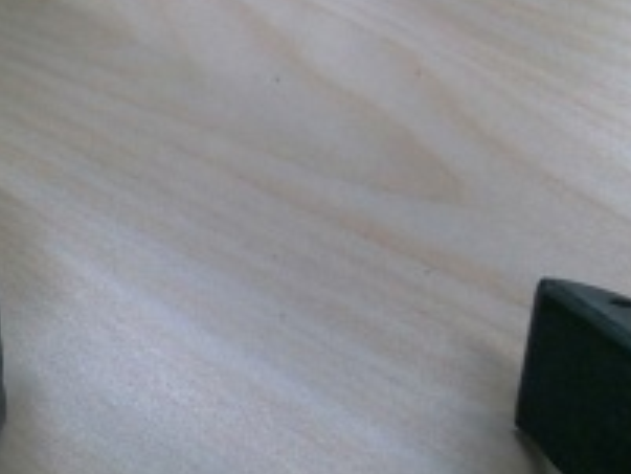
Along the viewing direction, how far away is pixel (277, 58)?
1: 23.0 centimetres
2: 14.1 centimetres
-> 2: 14.1 centimetres
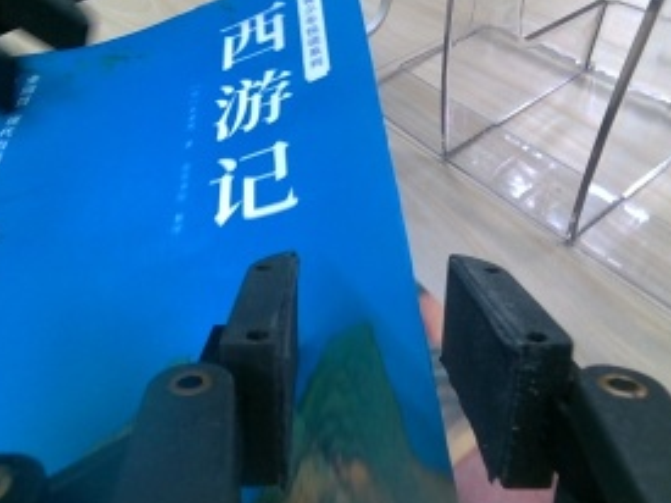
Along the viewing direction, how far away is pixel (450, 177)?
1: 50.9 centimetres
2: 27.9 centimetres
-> 2: 27.9 centimetres
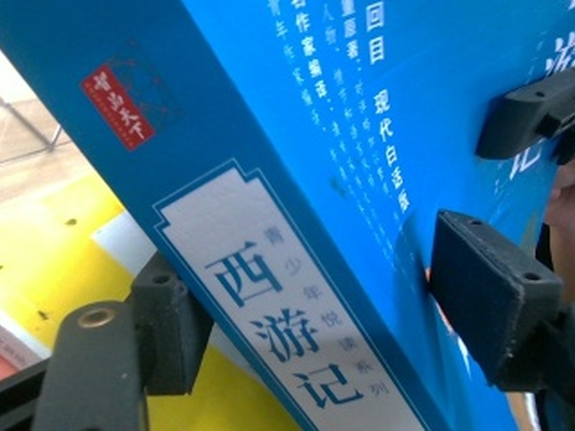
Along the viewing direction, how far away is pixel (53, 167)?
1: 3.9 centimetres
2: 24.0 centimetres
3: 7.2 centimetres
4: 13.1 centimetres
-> 2: 24.0 centimetres
